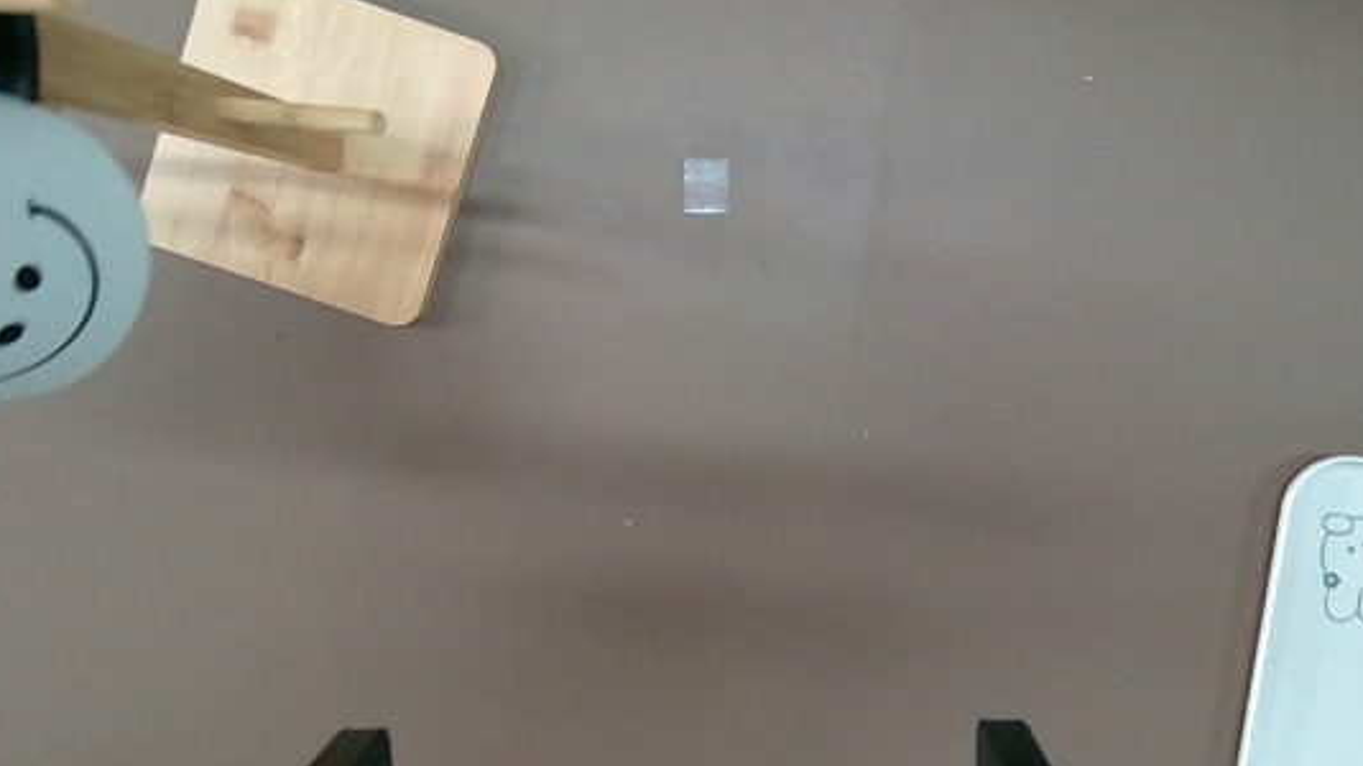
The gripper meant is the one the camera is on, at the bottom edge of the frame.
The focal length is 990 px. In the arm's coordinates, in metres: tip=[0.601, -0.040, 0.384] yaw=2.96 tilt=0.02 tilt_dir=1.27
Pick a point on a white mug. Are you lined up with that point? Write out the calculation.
White mug: at (39, 241)
Spot straight below the gripper: (737, 411)
Offset right in the picture ≈ -0.167 m
Offset up in the picture ≈ 0.089 m
Picture right, in the arm's axes = (cos(yaw), sin(yaw)) = (cos(2.96), sin(2.96)) = (-0.984, 0.181)
Picture up, in the arm's axes = (-sin(yaw), cos(yaw)) = (-0.181, -0.984)
Move = offset right × picture right + offset up × picture up = -0.167 × (-0.984, 0.181) + 0.089 × (-0.181, -0.984) = (0.148, -0.118) m
Goal = tip + move = (0.601, -0.040) + (0.148, -0.118) = (0.749, -0.158) m
Distance to move = √(0.148² + (-0.118)²) = 0.189 m
Lined up (within 0.02 m)? 0.189 ≥ 0.02, so no
